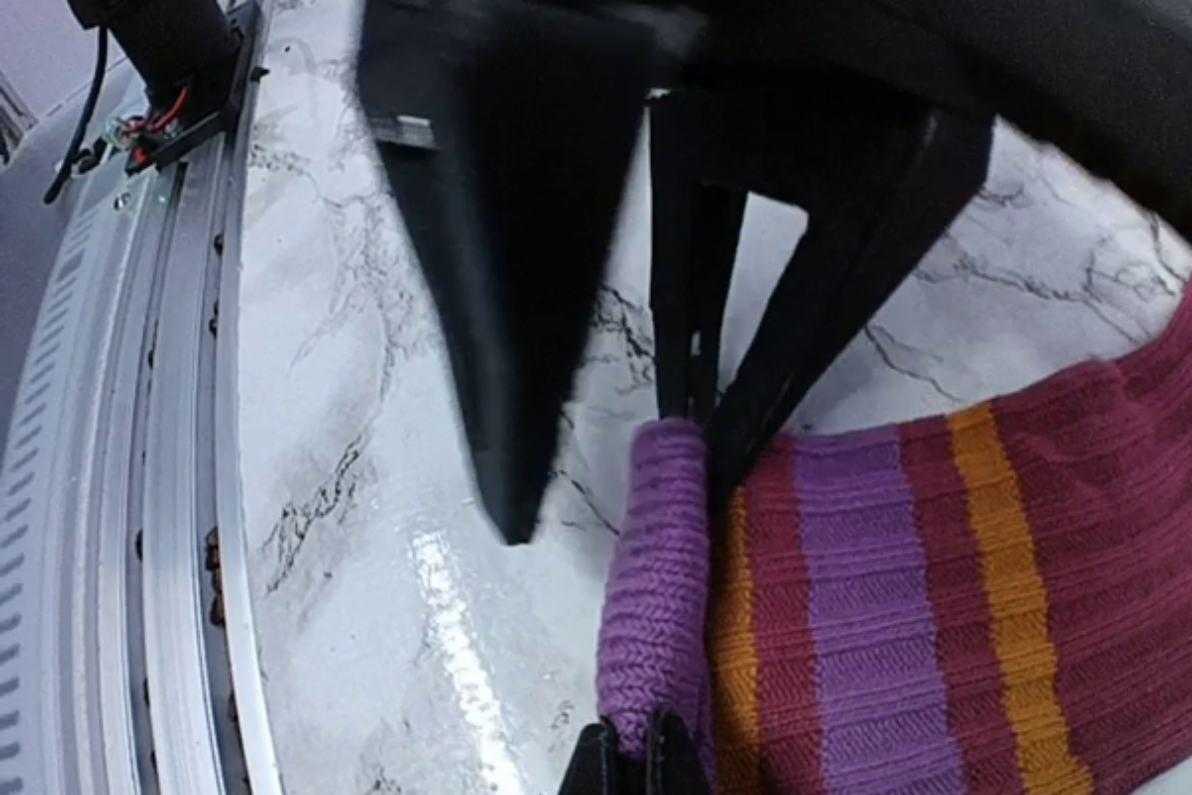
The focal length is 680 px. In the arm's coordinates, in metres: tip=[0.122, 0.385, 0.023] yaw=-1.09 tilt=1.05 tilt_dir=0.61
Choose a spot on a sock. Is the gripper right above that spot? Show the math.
Sock: at (980, 617)
Where the gripper would land: (644, 756)
Error right in the image: about 0.060 m
Error up in the image: about 0.017 m
Image right, in the arm's axes = (cos(yaw), sin(yaw)) = (cos(-1.09), sin(-1.09)) = (0.462, -0.887)
Image up, in the arm's axes = (-sin(yaw), cos(yaw)) = (0.887, 0.462)
Move = error right * image right + error up * image up = 0.060 * (0.462, -0.887) + 0.017 * (0.887, 0.462) = (0.043, -0.045) m
Target = tip + move = (0.122, 0.385) + (0.043, -0.045) = (0.165, 0.340) m
Length of the move = sqrt(0.043^2 + (-0.045)^2) = 0.062 m
Lined up (within 0.02 m)? 0.062 >= 0.02, so no
